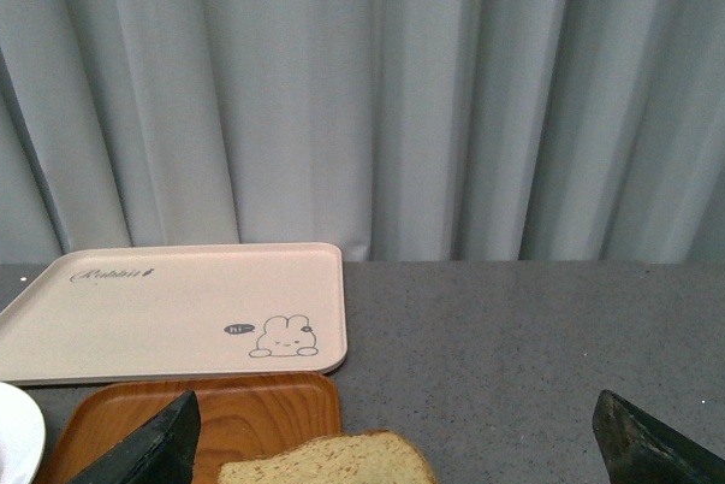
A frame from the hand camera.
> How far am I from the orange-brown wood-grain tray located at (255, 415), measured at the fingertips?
The orange-brown wood-grain tray located at (255, 415) is 32.3 cm away.
